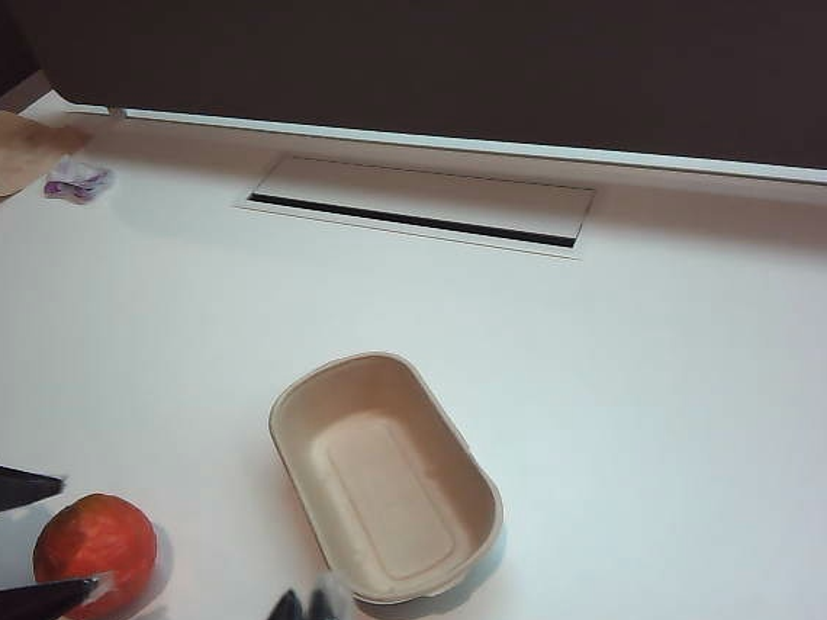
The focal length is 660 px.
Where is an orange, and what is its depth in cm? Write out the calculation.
Location: (99, 533)
Endpoints: (60, 511), (134, 599)
Size in the image = sqrt((134 - 60)^2 + (599 - 511)^2) = 115 px
Real size ≈ 7.2 cm
Distance from the camera = focal length * real size / size in the image = 660 * 7.2 / 115 = 41.3 cm
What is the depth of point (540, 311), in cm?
56.8
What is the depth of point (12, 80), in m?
1.99
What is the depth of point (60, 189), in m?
0.84
